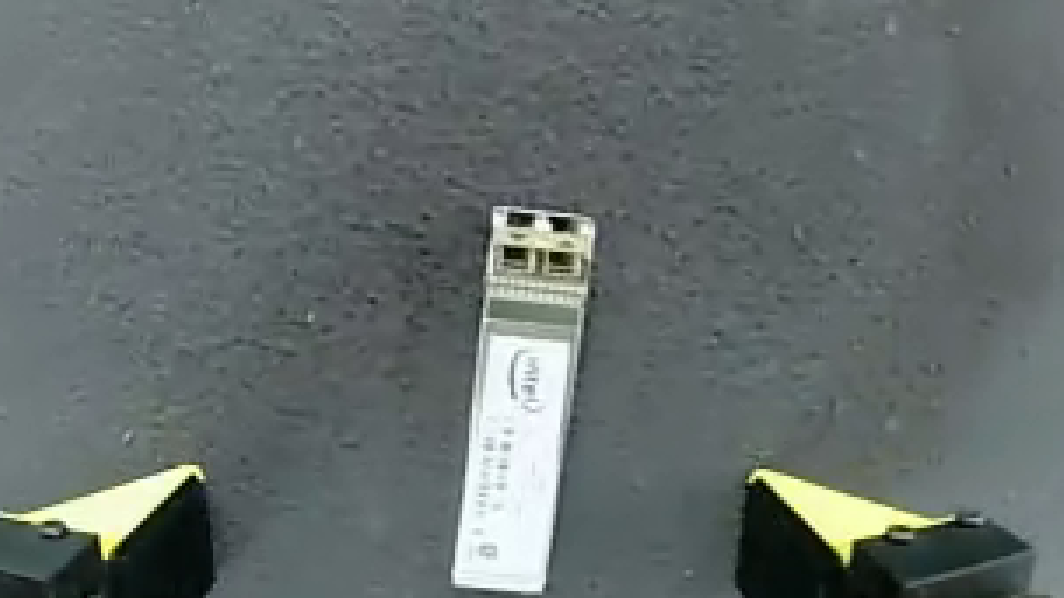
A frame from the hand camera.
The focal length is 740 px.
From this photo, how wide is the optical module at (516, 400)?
approximately 1.4 cm
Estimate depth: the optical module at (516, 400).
approximately 10.0 cm
